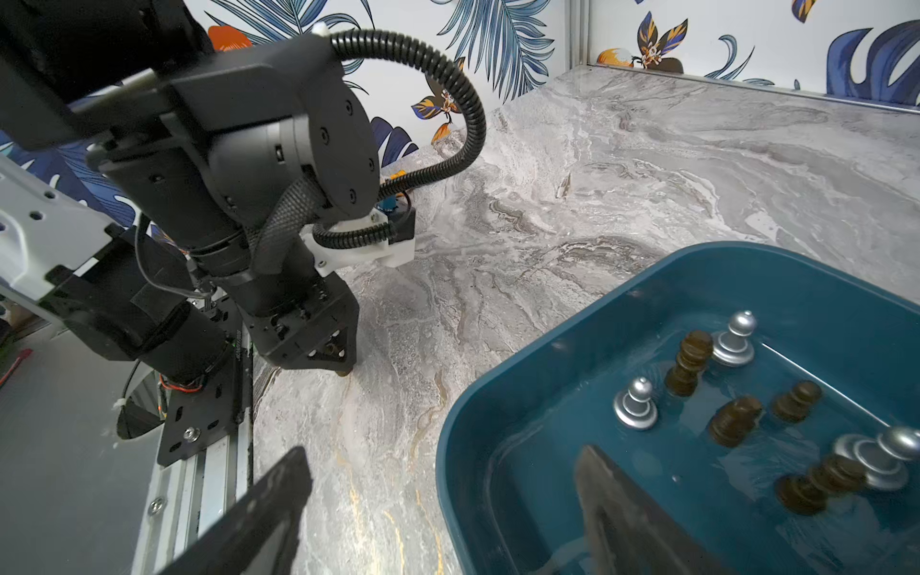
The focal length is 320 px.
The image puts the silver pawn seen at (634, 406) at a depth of 208 mm.
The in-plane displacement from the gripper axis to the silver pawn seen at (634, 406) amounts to 121 mm to the right and 73 mm down.
